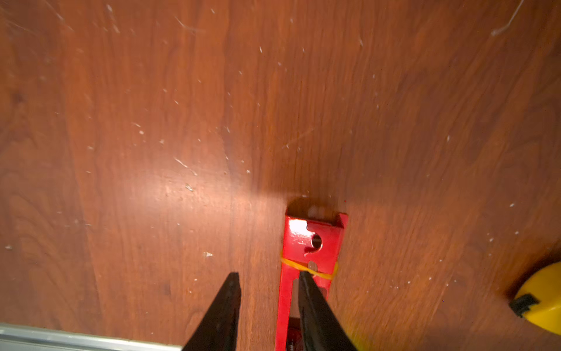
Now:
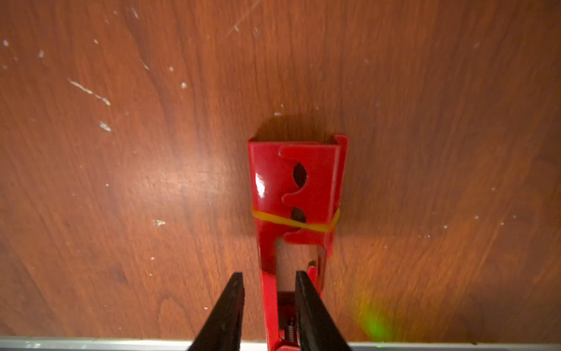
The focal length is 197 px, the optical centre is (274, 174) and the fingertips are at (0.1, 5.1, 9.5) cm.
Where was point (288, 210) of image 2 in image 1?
[306, 261]
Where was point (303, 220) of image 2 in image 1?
[315, 270]
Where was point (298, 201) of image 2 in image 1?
[313, 257]
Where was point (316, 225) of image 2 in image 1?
[323, 274]
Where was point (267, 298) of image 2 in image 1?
[280, 320]
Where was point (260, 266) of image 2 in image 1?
[276, 295]
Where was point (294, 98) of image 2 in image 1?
[316, 188]
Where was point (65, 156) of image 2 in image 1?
[155, 202]
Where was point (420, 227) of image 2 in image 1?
[392, 280]
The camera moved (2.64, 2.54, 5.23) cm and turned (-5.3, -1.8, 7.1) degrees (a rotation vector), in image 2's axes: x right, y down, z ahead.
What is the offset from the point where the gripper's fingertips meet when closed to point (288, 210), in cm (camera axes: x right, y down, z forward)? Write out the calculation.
In image 1: (306, 261)
Lens distortion: small
Corrected for the turn = (306, 261) rotated by (5.3, 1.8, -7.1) degrees = (320, 236)
Parallax in x = 320 - 288 = 32 px
Pixels from centre = 320 - 274 = 46 px
Depth = (focal length * move right - pixels from centre * move ahead) / parallax = (197 * 2.64 - 46 * 5.23) / 32 = (520.08 - 240.58) / 32 = 279.5 / 32 = 8.7 cm
Right of the camera = (x - centre x) * depth / focal length = (288 - 274) * 8.7 / 197 = 0.6 cm
Down from the camera = (y - centre y) * depth / focal length = (210 - 174) * 8.7 / 197 = 1.6 cm
Offset = (right, down, depth) - fingertips = (0.6, 1.6, 8.7) - (0.1, 5.1, 9.5) = (0.5, -3.5, -0.8) cm
Between the fingers? no
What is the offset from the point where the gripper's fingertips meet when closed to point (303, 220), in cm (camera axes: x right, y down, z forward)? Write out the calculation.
In image 1: (315, 270)
Lens distortion: small
Corrected for the turn = (315, 270) rotated by (5.3, 1.8, -7.1) degrees = (330, 243)
Parallax in x = 330 - 303 = 27 px
Pixels from centre = 330 - 274 = 56 px
Depth = (focal length * move right - pixels from centre * move ahead) / parallax = (197 * 2.64 - 56 * 5.23) / 27 = (520.08 - 292.88) / 27 = 227.2 / 27 = 8.4 cm
Right of the camera = (x - centre x) * depth / focal length = (303 - 274) * 8.4 / 197 = 1.2 cm
Down from the camera = (y - centre y) * depth / focal length = (220 - 174) * 8.4 / 197 = 2.0 cm
Offset = (right, down, depth) - fingertips = (1.2, 2.0, 8.4) - (0.1, 5.1, 9.5) = (1.1, -3.1, -1.1) cm
Between the fingers? no
